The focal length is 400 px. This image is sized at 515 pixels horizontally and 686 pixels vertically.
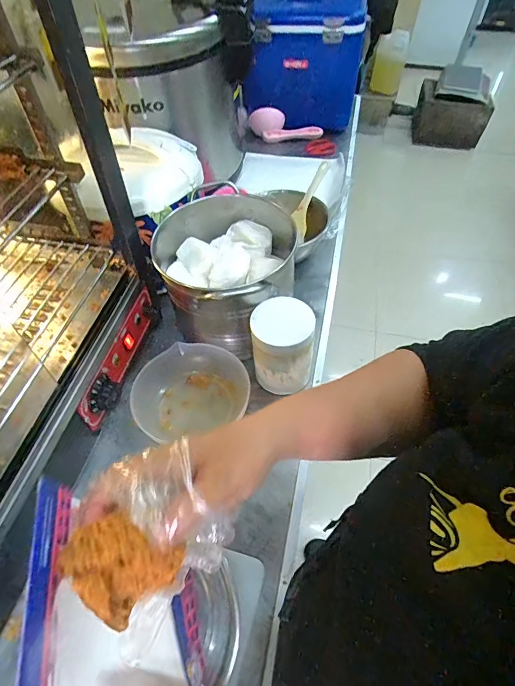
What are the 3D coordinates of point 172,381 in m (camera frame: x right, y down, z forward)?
(-0.133, 0.060, 0.622)

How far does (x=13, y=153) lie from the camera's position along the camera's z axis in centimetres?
47.9

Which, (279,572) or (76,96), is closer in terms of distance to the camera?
(76,96)

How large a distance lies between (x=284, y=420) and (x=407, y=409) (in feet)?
0.377

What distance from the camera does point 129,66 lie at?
69.1cm

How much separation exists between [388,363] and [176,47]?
2.171ft

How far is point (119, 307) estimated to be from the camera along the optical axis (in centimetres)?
60.6

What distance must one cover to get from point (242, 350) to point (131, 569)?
1.487 feet

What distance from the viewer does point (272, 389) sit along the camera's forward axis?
0.619 meters

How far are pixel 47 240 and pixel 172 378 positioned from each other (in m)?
0.282

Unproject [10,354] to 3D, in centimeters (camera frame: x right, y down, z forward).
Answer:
(-32.9, 1.6, 53.0)

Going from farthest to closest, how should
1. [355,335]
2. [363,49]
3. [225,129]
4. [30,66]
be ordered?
[355,335] > [363,49] > [225,129] > [30,66]

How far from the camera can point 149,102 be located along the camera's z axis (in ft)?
2.334

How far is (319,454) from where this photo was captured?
344 mm

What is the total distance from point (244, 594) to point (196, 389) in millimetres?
286

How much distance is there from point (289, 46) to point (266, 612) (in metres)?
1.127

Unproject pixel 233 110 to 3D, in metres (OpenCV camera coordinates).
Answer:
(-0.053, -0.509, 0.868)

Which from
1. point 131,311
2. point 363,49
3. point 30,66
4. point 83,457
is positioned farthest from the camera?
point 363,49

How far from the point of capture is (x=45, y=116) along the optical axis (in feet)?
1.496

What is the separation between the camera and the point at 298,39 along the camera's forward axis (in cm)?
93.2

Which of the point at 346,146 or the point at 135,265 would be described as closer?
the point at 135,265

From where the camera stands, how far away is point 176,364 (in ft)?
2.060

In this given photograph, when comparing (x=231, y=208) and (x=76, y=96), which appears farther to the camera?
(x=231, y=208)
